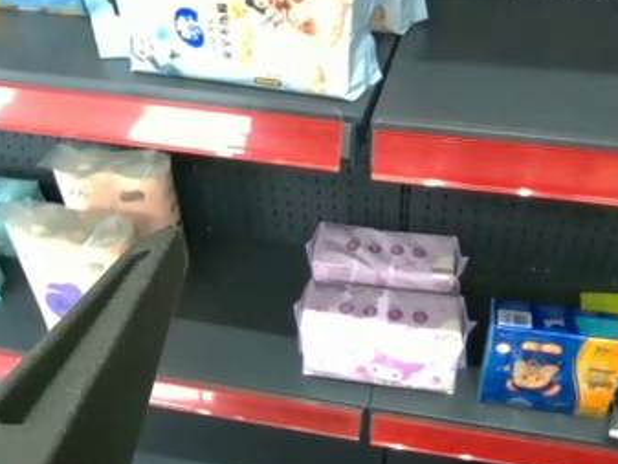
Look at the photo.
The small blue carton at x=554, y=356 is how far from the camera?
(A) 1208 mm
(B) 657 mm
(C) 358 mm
(B)
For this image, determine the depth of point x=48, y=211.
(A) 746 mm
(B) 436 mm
(A)
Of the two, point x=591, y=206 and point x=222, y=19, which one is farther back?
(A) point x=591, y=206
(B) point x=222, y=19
(A)
